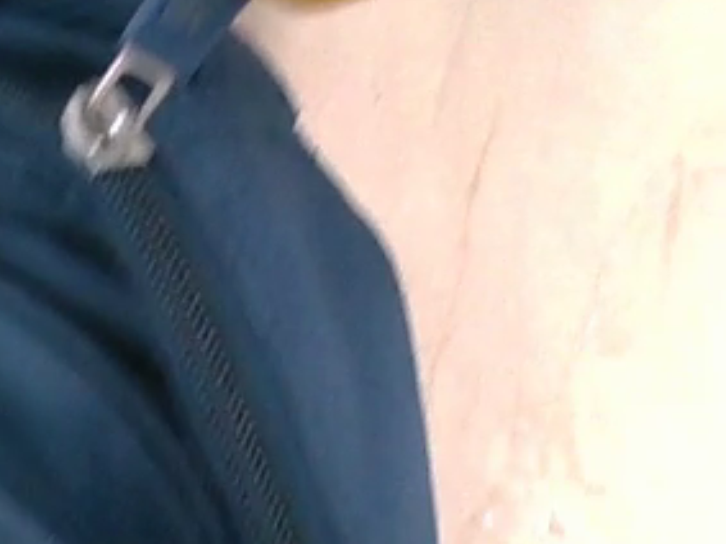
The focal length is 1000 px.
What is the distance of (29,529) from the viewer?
0.463 ft

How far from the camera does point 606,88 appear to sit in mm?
254

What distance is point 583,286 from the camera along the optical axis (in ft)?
0.77

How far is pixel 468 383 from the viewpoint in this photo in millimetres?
227

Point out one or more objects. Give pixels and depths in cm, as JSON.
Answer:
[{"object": "slider", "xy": [114, 111], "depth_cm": 12.5}]

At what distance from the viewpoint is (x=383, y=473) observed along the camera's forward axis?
0.14 m

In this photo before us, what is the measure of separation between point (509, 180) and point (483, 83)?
2.7 cm

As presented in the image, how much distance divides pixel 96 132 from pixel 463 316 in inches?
4.93

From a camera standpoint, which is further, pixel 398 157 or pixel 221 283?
pixel 398 157

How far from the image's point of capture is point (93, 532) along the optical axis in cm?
14.3

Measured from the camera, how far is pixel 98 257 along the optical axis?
15.6cm

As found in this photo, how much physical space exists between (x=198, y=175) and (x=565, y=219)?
131 millimetres

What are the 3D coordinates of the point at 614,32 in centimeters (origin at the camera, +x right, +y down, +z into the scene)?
(6.0, -5.7, 25.9)

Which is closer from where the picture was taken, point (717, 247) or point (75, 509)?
point (75, 509)

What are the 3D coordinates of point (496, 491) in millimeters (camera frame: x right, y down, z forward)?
(28, 47, 218)

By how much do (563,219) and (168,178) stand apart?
135mm

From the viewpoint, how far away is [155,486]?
145mm
